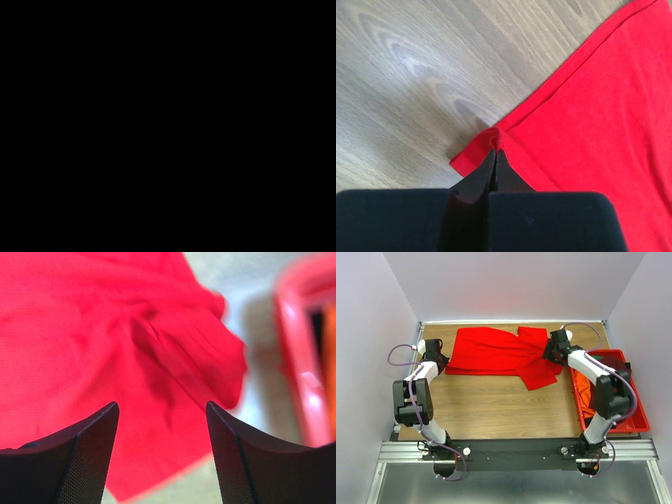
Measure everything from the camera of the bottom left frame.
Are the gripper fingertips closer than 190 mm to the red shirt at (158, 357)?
Yep.

